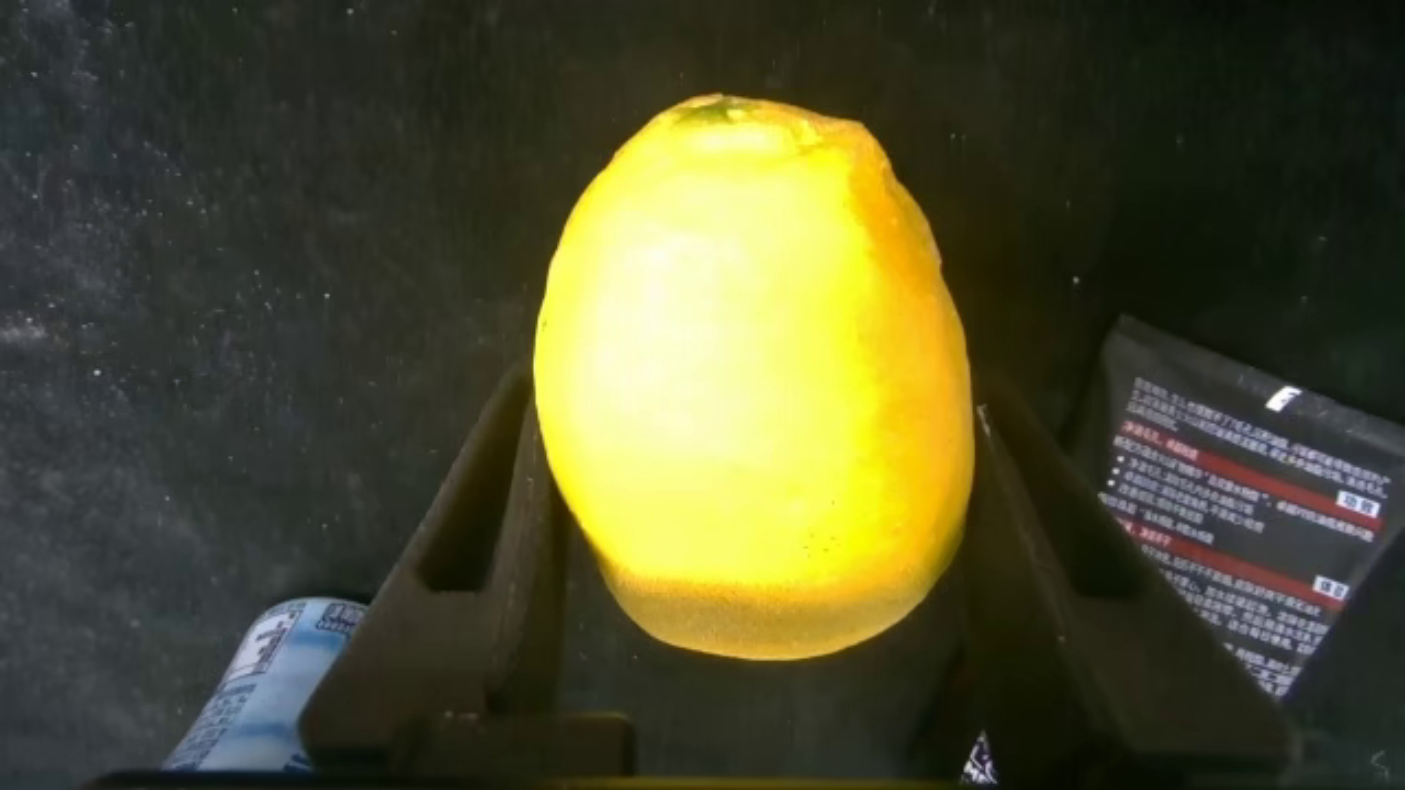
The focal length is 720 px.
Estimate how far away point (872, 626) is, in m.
0.103
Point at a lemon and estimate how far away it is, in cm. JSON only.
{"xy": [754, 376], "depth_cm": 8.6}
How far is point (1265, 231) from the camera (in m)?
0.118
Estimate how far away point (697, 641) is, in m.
0.105
